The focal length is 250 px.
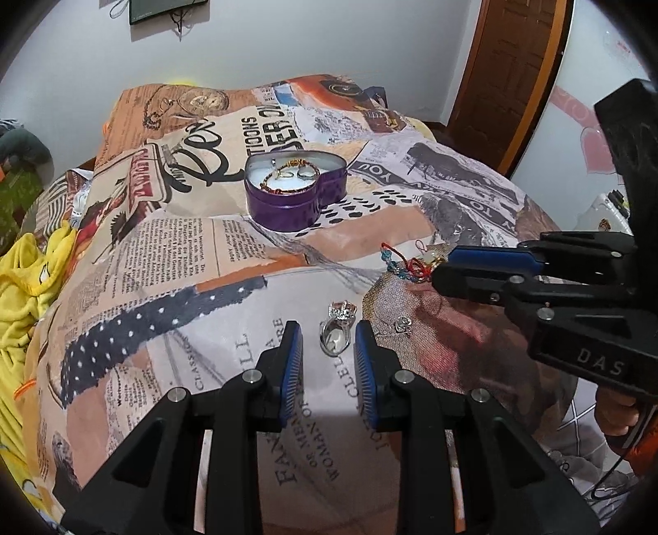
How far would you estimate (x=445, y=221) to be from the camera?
216mm

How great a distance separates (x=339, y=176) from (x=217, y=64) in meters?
1.33

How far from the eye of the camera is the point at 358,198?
247 millimetres

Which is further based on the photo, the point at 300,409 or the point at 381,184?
the point at 381,184

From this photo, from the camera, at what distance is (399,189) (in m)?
0.25

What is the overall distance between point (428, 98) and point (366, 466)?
2.30m

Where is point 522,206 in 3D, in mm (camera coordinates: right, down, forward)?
(258, -79, 259)

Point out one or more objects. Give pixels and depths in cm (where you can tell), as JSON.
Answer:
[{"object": "beaded bracelet", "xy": [287, 176]}, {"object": "bed", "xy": [172, 255], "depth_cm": 14.6}, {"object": "purple heart-shaped tin", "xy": [294, 197], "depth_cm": 18.7}, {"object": "large clear stone", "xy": [337, 329]}]

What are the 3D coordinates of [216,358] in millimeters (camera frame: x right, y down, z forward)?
(-58, 48, 115)

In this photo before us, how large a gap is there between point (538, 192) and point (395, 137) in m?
1.02

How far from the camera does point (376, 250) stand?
0.19m

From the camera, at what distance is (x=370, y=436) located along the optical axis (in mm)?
102

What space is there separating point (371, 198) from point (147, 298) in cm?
20.7

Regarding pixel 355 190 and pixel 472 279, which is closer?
pixel 472 279

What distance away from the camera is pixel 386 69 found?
52.25 inches

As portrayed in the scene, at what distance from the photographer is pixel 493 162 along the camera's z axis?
1555mm

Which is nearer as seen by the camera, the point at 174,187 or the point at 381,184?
the point at 174,187

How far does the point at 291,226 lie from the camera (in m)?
0.20
